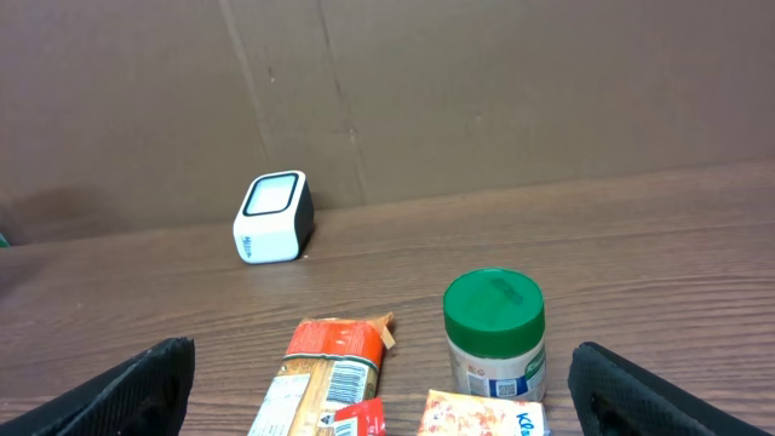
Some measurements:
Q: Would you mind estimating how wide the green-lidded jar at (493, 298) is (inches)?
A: 2 in
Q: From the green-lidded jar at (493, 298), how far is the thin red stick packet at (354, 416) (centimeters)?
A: 12 cm
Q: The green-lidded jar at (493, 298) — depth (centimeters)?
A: 26 cm
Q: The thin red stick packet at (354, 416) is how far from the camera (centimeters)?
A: 26 cm
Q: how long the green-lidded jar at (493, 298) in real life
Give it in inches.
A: 3 in
